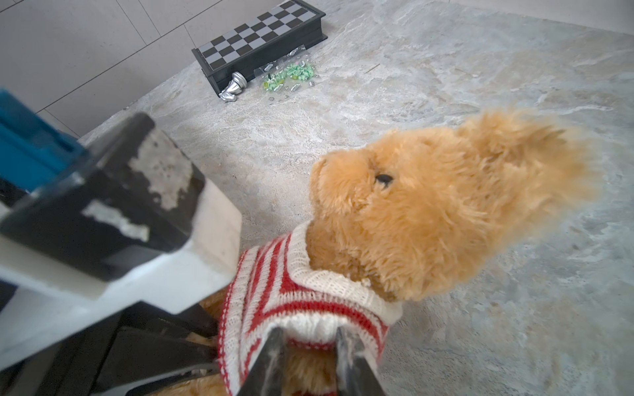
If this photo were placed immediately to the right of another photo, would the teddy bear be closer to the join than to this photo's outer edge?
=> no
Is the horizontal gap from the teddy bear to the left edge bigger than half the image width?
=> yes
